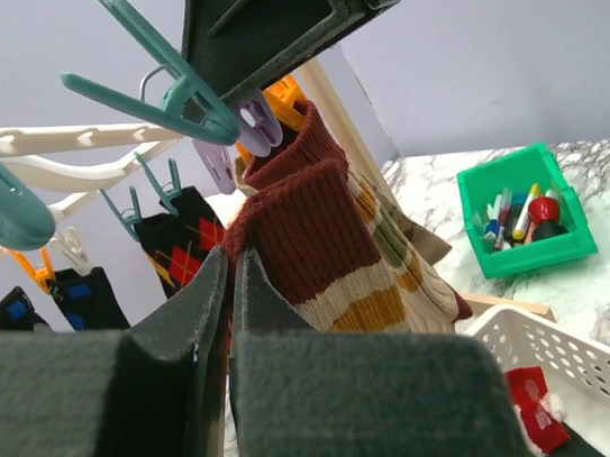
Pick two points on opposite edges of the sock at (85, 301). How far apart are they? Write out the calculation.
Real size ~ 5.4 cm
Edges: (63, 312), (112, 290)
Size in pixels = sqrt((112 - 63)**2 + (312 - 290)**2) = 54 px
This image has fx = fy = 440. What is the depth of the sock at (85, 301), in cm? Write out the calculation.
Distance = focal length * real size / size in pixels = 440 * 5.4 / 54 = 44.0 cm
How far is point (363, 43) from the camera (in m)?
0.896
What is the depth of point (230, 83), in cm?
16.0
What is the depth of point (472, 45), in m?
0.748
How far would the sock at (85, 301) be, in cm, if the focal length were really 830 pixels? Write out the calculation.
Distance = focal length * real size / size in pixels = 830 * 5.4 / 54 = 83.0 cm
